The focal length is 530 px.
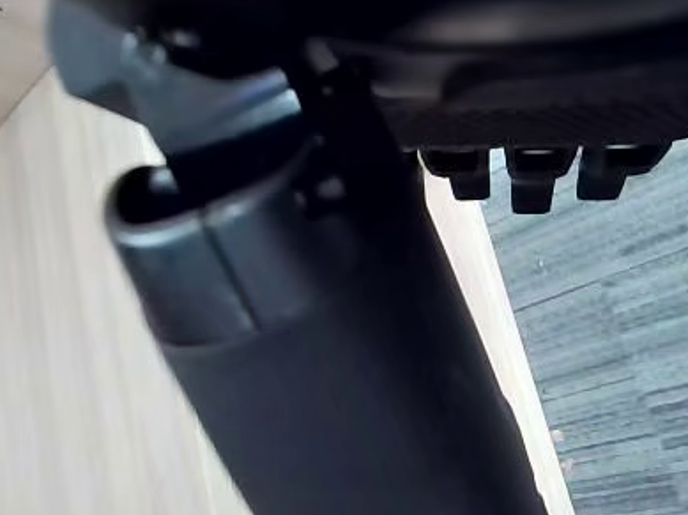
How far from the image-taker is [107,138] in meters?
0.36

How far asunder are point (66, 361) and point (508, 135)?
0.37 m

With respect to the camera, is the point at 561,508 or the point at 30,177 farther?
the point at 561,508

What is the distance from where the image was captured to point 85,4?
0.05 metres

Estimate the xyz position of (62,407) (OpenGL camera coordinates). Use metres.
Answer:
(-0.174, -0.096, -0.372)

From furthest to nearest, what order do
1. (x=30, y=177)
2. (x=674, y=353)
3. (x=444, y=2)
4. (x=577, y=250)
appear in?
(x=577, y=250), (x=674, y=353), (x=30, y=177), (x=444, y=2)

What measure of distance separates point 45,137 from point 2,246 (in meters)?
0.09

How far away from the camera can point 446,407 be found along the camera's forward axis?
0.06 meters

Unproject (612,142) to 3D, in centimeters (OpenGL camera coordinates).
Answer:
(3.7, 1.6, -7.0)

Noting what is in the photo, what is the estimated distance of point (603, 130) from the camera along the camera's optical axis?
0.211 ft

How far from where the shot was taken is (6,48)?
38.5cm

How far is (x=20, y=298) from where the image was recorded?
0.42 meters

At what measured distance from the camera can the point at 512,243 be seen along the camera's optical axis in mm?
669

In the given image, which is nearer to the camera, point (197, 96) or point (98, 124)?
point (197, 96)

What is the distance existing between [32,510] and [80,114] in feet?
0.85

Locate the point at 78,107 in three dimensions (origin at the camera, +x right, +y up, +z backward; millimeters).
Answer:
(-166, 96, -385)

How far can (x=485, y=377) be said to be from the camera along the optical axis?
0.203 ft

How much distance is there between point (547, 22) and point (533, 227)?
647mm

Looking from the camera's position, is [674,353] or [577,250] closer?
[674,353]

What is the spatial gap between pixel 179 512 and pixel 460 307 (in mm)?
285

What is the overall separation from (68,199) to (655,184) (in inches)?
21.88

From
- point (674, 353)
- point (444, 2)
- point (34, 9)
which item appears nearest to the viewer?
point (444, 2)

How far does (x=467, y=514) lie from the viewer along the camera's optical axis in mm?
57
